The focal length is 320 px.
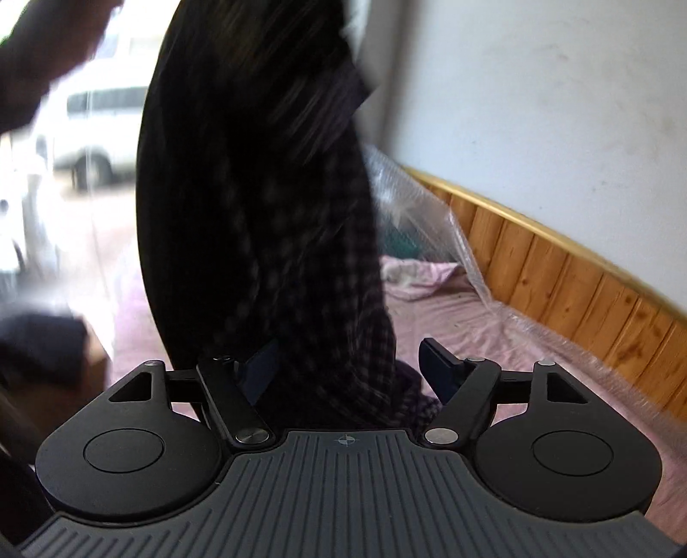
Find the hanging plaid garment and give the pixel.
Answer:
(275, 206)

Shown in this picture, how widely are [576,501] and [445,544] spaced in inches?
1.02

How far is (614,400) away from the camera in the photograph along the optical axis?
47.4 centimetres

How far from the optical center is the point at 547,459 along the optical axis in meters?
0.048

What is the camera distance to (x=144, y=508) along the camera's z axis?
0.036 metres

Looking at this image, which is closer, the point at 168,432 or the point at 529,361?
the point at 168,432

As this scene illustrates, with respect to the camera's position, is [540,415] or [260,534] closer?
[260,534]

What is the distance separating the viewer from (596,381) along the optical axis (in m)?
0.517

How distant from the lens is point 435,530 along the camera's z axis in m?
0.038

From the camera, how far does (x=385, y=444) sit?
0.059 m

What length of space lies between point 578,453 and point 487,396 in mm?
30

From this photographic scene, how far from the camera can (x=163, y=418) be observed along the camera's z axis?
6.1 centimetres

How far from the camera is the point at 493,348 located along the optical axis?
67.6 cm

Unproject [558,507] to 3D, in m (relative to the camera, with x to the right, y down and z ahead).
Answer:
(0.036, 0.037, 0.037)

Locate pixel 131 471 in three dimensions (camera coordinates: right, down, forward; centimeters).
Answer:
(-4.2, 3.4, 4.3)

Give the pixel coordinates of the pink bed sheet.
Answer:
(468, 318)

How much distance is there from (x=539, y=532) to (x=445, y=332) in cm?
69.8

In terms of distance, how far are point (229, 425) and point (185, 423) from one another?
0.011 m
